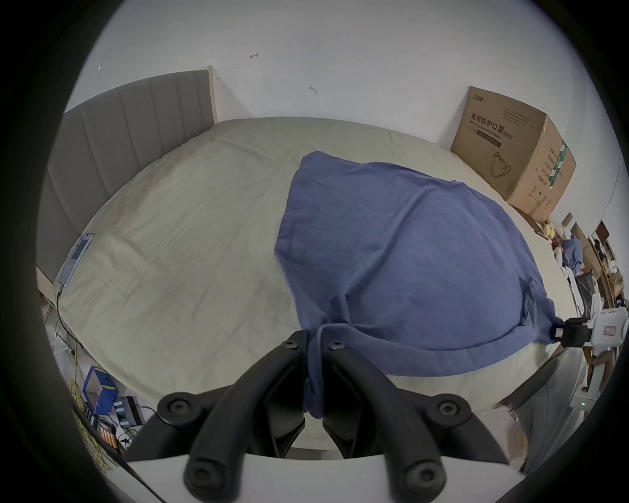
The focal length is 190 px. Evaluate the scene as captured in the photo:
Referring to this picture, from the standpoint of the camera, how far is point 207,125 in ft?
2.473

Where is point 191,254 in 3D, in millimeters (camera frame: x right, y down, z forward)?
(-171, 3, 221)

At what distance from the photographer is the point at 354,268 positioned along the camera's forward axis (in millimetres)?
217

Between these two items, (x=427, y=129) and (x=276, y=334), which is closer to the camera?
(x=276, y=334)

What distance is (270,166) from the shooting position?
38.8 centimetres

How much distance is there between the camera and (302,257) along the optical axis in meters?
0.225

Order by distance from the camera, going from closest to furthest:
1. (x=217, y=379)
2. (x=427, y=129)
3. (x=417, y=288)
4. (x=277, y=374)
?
(x=277, y=374) → (x=217, y=379) → (x=417, y=288) → (x=427, y=129)

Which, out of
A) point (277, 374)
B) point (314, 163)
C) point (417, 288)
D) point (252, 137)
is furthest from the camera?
point (252, 137)

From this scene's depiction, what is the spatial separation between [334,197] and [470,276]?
0.864ft

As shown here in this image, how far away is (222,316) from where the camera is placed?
0.174 metres

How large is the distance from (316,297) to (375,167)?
1.172 feet

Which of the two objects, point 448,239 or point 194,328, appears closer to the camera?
point 194,328

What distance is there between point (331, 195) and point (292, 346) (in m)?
0.277

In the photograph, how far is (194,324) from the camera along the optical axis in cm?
16.3

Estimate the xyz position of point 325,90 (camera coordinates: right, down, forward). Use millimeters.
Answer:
(58, -866, 747)

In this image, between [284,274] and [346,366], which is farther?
[284,274]

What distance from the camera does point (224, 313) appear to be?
0.176 m

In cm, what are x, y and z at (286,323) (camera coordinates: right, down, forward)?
(-2.9, 7.2, 17.8)

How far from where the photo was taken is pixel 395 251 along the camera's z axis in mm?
241

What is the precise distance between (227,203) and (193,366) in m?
0.256

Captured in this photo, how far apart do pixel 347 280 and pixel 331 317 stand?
0.049m

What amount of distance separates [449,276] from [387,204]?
0.539 feet

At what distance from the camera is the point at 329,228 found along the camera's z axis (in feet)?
0.866
